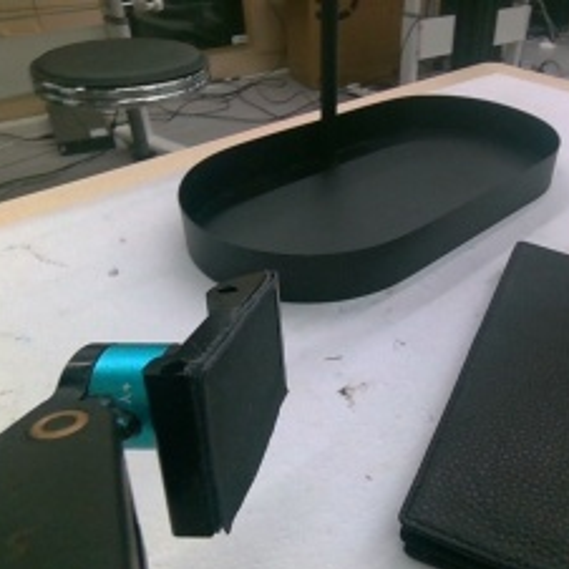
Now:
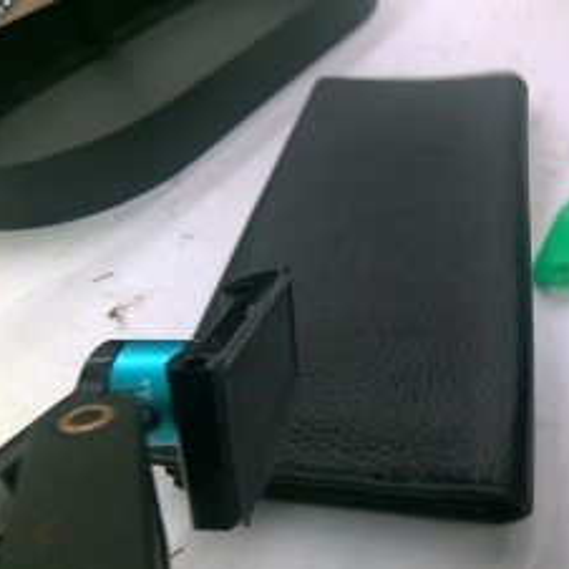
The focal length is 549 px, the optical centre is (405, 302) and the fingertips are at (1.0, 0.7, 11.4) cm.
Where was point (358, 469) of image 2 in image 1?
out of view
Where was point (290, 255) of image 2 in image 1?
[508, 388]
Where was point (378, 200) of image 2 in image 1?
out of view
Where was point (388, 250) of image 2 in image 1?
out of view
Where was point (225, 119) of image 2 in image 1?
[433, 252]
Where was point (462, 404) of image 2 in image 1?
out of view
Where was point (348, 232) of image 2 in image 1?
[556, 381]
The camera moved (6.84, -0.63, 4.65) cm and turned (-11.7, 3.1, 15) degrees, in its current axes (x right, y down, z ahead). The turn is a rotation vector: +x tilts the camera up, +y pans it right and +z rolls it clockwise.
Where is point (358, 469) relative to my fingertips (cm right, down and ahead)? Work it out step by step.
Same point in image 1: out of view, so can't triangulate
Estimated depth ≈ 13.0 cm
Right of the camera = (x - centre x) · depth / focal length = (358 - 405) · 13.0 / 549 = -1.1 cm
Down from the camera = (y - centre y) · depth / focal length = (469 - 302) · 13.0 / 549 = 4.0 cm
Offset = (right, down, depth) - fingertips = (-1.1, 4.0, 13.0) - (1.0, 0.7, 11.4) = (-2.1, 3.3, 1.6) cm
Between the fingers? no
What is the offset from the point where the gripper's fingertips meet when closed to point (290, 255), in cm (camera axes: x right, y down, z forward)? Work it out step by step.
Same point in image 1: (508, 388)
Lens distortion: small
Corrected for the turn = (508, 388) rotated by (11.7, -3.1, -15) degrees = (481, 251)
Parallax in x = 481 - 290 = 191 px
Pixels from centre = 481 - 405 = 76 px
Depth = (focal length · move right - pixels from centre · move ahead) / parallax = (549 · 6.84 - 76 · 4.65) / 191 = (3755.16 - 353.4) / 191 = 3401.76 / 191 = 17.8 cm
Right of the camera = (x - centre x) · depth / focal length = (290 - 405) · 17.8 / 549 = -3.7 cm
Down from the camera = (y - centre y) · depth / focal length = (255 - 302) · 17.8 / 549 = -1.5 cm
Offset = (right, down, depth) - fingertips = (-3.7, -1.5, 17.8) - (1.0, 0.7, 11.4) = (-4.7, -2.2, 6.4) cm
Between the fingers? no
